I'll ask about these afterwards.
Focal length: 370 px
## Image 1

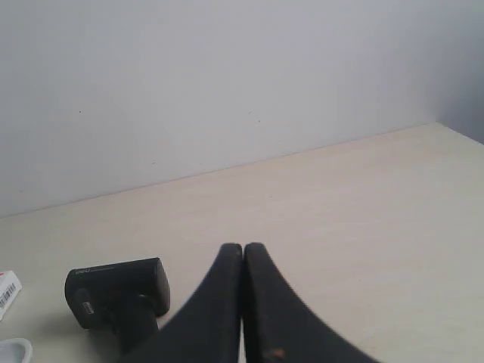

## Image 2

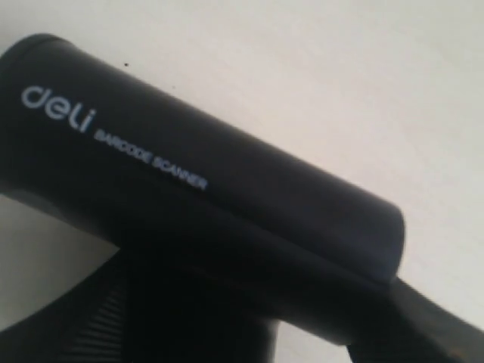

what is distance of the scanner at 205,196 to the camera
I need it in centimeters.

8.5 centimeters

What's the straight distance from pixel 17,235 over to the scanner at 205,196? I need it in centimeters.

9.0 centimeters

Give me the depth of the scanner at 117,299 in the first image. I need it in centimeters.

36.0 centimeters

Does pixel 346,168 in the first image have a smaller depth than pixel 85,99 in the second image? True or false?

false

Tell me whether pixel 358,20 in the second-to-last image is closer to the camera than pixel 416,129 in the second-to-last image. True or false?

true

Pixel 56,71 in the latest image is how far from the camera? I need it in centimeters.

8.9 centimeters

